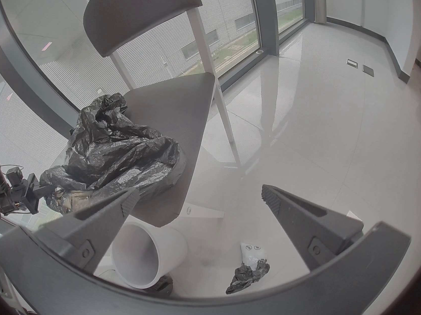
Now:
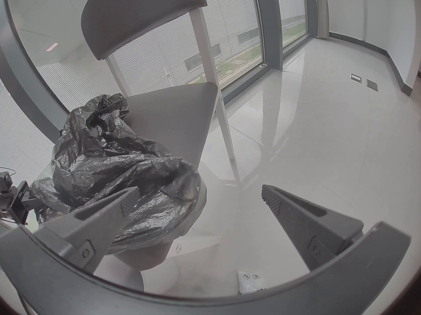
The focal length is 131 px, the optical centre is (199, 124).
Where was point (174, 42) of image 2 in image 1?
[172, 33]
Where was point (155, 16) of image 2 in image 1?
[155, 16]
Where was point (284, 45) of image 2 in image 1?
[280, 30]
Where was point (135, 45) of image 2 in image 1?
[134, 39]
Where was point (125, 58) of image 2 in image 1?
[126, 52]
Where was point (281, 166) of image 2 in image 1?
[277, 148]
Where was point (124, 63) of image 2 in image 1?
[125, 56]
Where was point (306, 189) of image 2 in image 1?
[301, 169]
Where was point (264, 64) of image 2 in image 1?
[261, 50]
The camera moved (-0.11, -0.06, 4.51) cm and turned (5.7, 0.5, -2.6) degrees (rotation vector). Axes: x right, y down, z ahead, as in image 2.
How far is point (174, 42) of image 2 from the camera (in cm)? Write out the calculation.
Match in image 1: (172, 33)
Lens distortion: too large to triangulate
Depth: about 62.0 cm
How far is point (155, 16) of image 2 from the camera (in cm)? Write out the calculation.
Match in image 1: (155, 16)
Lens distortion: too large to triangulate
Depth: about 22.2 cm
